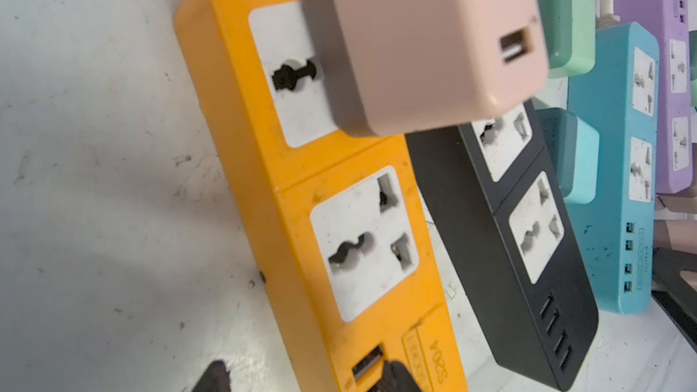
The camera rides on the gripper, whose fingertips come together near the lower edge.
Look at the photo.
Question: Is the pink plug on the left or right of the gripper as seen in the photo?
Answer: right

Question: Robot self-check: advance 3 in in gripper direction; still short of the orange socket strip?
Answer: No.

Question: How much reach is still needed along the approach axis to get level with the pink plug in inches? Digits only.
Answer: 0.6

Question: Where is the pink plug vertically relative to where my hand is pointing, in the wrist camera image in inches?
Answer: up: 3.2

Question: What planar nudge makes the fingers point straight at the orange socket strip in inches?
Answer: left: 0.0 / up: 1.5

